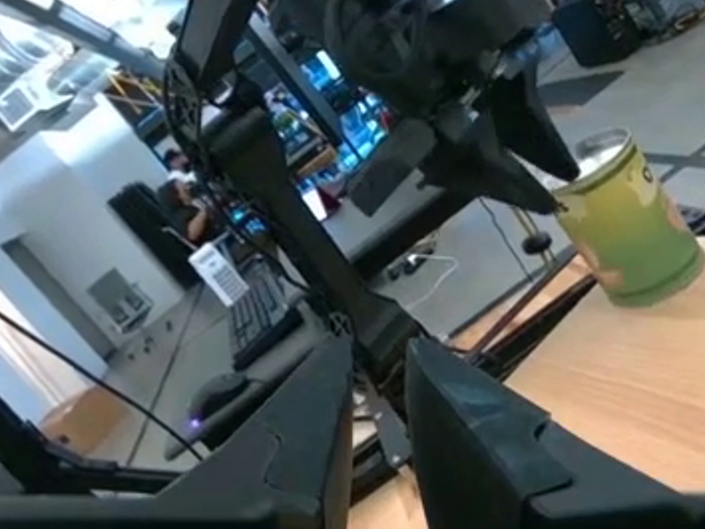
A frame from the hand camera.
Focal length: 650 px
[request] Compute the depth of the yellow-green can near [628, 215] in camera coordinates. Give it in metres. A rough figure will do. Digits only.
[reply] 0.40
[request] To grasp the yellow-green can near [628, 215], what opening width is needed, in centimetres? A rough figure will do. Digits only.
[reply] 6
